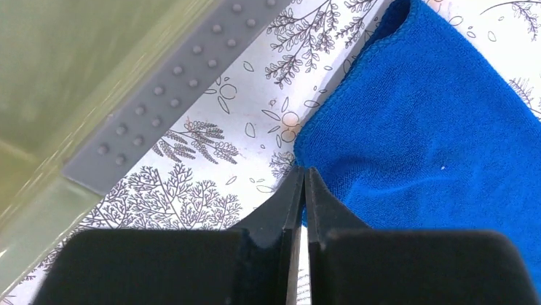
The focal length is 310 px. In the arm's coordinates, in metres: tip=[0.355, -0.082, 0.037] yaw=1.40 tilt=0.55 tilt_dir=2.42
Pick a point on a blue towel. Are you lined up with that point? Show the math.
Blue towel: at (431, 149)
Where the gripper would land: (286, 145)
Error right in the image ≈ 0.095 m
Error up in the image ≈ -0.013 m
Image right, in the arm's axes = (cos(yaw), sin(yaw)) = (cos(1.40), sin(1.40)) = (0.170, 0.985)
Image up, in the arm's axes = (-sin(yaw), cos(yaw)) = (-0.985, 0.170)
Move = error right × image right + error up × image up = 0.095 × (0.170, 0.985) + (-0.013) × (-0.985, 0.170) = (0.029, 0.091) m
Goal = tip + move = (0.355, -0.082) + (0.029, 0.091) = (0.384, 0.009) m
Length of the move = √(0.029² + 0.091²) = 0.096 m
Lined up (within 0.02 m)? 0.096 ≥ 0.02, so no
